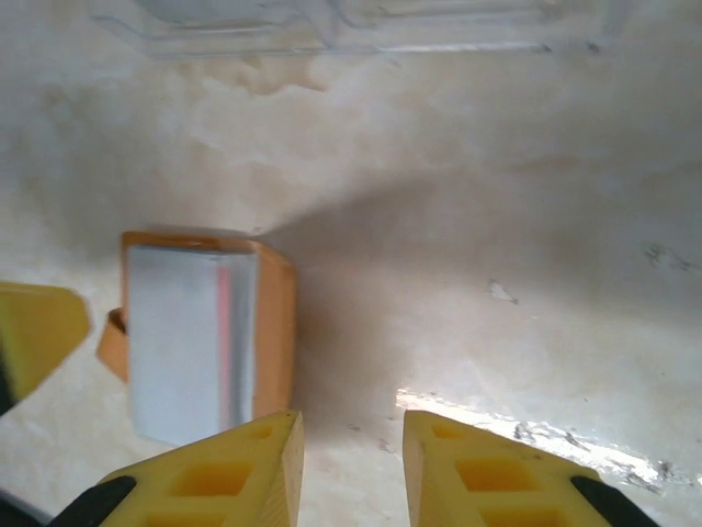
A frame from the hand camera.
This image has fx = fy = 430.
<question>For this image, is the surface at (19, 100) less than 500 mm away from the camera?
A. No
B. Yes</question>
<answer>B</answer>
<question>What is the distance between the surface at (216, 246) and the surface at (19, 100), measured point to point?
A. 279 mm
B. 471 mm
C. 98 mm
D. 166 mm</question>
<answer>D</answer>
<question>How far back from the lens is the surface at (523, 255)?
A. 85 mm
B. 152 mm</question>
<answer>B</answer>
<question>Does the camera see the surface at (240, 31) from a shorter distance than the surface at (635, 56)?
A. No
B. Yes</question>
<answer>A</answer>
<question>Looking at this photo, what's the depth of the surface at (193, 163)?
A. 204 mm
B. 839 mm
C. 414 mm</question>
<answer>A</answer>
<question>From the camera, how far is the surface at (439, 26)?
A. 439 mm
B. 155 mm
C. 261 mm</question>
<answer>B</answer>
<question>If you stretched a string from the surface at (635, 56) straight to the surface at (523, 255), how long would it be?
A. 141 mm
B. 70 mm</question>
<answer>B</answer>
